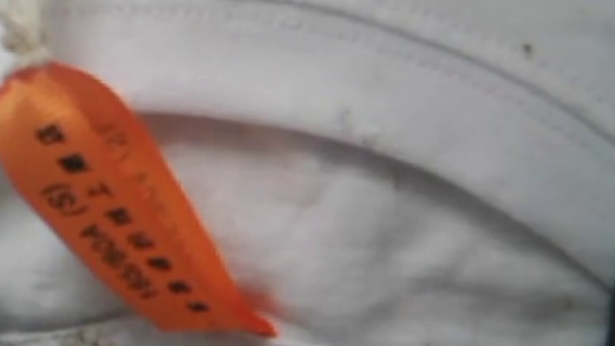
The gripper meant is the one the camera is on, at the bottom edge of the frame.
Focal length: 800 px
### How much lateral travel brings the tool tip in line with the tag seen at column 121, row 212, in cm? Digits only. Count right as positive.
-2.3

